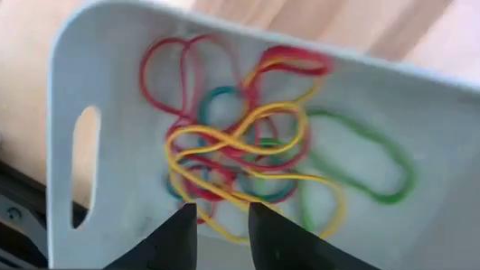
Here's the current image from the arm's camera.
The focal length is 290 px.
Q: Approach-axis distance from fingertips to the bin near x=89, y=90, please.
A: 0.013 metres from the fingertips.
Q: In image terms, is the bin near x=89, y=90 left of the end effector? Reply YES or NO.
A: YES.
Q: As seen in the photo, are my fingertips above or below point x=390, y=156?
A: The fingertips appear below point x=390, y=156 in the photo.
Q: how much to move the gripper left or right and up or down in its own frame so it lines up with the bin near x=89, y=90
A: Shift 0.050 metres to the left and 0.045 metres up.
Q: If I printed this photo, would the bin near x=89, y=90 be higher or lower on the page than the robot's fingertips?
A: In the photo, the bin near x=89, y=90 appears higher than the robot's fingertips.
